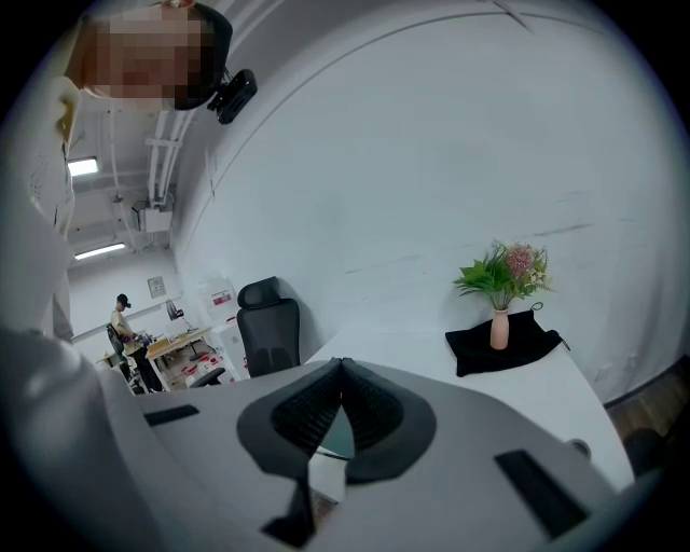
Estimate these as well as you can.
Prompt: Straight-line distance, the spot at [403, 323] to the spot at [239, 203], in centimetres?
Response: 129.5cm.

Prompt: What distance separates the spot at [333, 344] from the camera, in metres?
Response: 0.728m.

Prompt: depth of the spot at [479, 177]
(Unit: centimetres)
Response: 38.2cm.

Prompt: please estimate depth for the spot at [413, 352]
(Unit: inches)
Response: 20.2in.

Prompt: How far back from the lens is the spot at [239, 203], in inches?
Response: 39.4in.

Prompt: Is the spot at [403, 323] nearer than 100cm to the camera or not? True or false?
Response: True.

